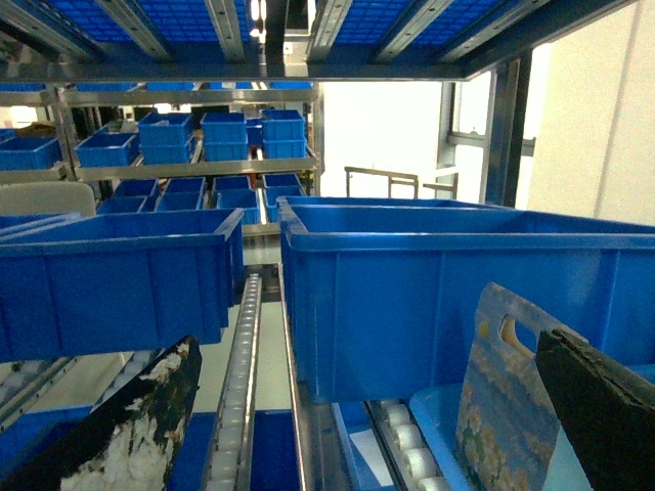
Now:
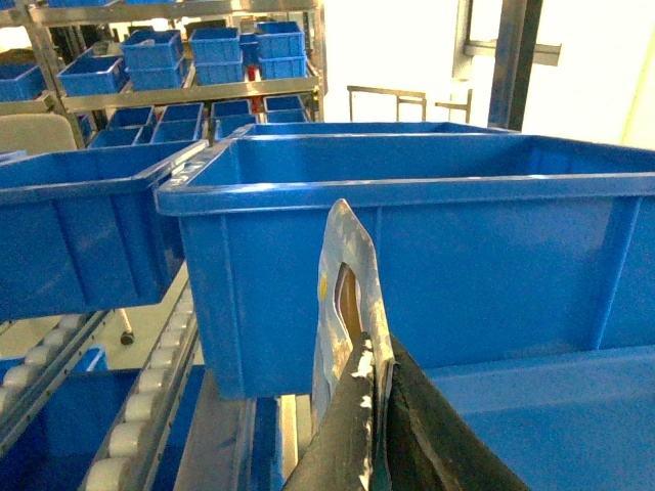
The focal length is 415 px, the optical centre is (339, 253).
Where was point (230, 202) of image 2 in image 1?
[344, 243]
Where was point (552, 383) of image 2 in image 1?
hidden
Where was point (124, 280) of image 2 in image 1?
[192, 321]
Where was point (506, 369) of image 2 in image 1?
hidden
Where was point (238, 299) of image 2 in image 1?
[339, 318]
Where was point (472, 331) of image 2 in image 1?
hidden
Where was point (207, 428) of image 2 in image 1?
[307, 423]
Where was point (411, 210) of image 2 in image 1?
[465, 254]
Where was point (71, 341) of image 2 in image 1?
hidden
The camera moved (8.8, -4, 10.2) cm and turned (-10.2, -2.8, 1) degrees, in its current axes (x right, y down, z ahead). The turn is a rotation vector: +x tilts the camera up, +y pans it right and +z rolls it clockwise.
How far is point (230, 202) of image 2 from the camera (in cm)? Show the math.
In image 1: (344, 243)
Lens distortion: small
Without the rotation = (344, 243) rotated by (10.2, 2.8, -1) degrees = (364, 168)
Disparity in x = 364 - 230 = 134 px
Pixels from centre = 364 - 339 = 25 px
Depth = (focal length · move right - pixels from centre · move ahead) / disparity = (415 · 8.8 - 25 · 10.2) / 134 = (3652 - 255) / 134 = 3397 / 134 = 25.4 cm
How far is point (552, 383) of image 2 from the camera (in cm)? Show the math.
In image 1: hidden, so can't triangulate
Depth ≈ 33.2 cm
